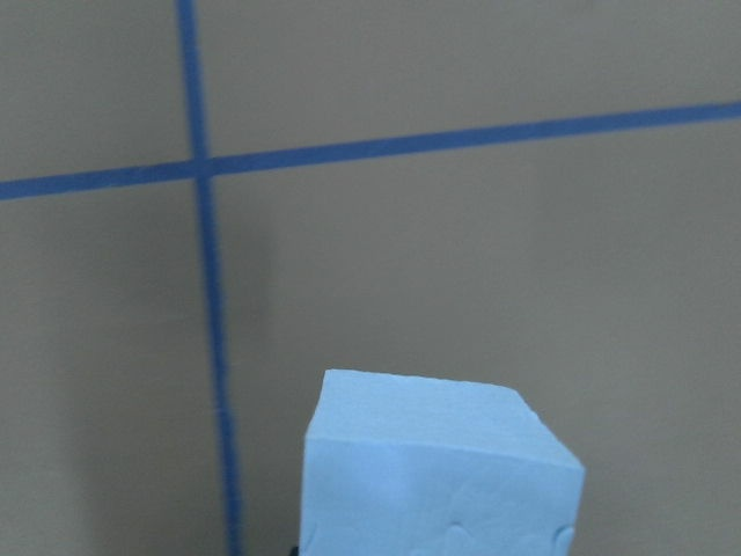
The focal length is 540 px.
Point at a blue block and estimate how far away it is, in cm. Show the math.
Position in the image: (423, 466)
Edges: (305, 463), (579, 463)
Size in pixels = 579 - 305 = 274 px
True size ≈ 6.7 cm
Depth = focal length · true size / size in pixels = 540 · 6.7 / 274 = 13.2 cm
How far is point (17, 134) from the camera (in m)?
0.303
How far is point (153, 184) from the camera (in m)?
0.309
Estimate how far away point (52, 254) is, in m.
0.309
